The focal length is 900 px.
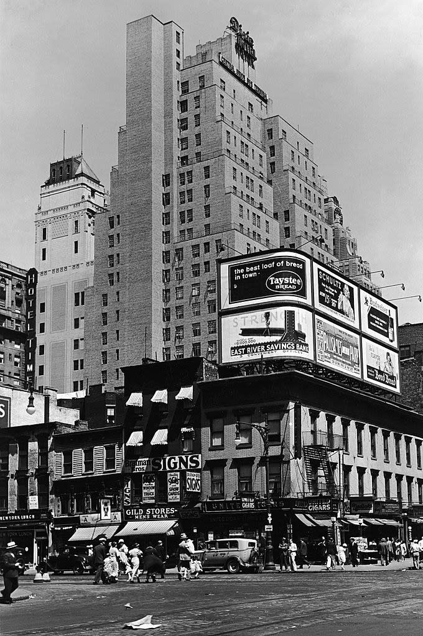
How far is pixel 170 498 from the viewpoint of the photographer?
62.6 m

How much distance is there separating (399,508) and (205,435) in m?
15.9

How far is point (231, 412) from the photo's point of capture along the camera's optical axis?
6262cm

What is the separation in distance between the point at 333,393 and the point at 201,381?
989 centimetres

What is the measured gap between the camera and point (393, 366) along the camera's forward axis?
78.2 meters

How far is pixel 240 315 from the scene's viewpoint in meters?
64.9

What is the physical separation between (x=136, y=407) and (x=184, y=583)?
3104cm

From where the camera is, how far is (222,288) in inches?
2618

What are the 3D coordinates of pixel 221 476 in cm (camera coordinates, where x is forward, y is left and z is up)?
(6191, -71, -1096)

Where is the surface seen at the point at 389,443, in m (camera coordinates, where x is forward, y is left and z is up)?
(73.81, -14.61, -10.36)

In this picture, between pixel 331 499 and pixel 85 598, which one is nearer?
pixel 85 598

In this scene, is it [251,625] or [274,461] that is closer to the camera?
[251,625]

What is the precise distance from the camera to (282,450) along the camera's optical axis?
196 ft

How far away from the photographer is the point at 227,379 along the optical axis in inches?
2467

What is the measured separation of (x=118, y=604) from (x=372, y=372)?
51093 millimetres

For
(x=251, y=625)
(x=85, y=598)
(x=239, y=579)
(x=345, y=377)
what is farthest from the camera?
(x=345, y=377)

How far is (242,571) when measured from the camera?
43344 millimetres

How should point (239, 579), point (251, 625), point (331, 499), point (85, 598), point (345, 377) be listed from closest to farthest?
point (251, 625)
point (85, 598)
point (239, 579)
point (331, 499)
point (345, 377)

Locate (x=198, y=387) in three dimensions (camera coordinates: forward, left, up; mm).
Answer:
(64125, 956, -4956)

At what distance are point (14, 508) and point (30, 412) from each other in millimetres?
21434

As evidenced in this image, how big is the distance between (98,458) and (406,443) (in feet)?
88.9

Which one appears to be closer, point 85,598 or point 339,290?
point 85,598

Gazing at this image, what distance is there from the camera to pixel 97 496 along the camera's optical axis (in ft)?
220
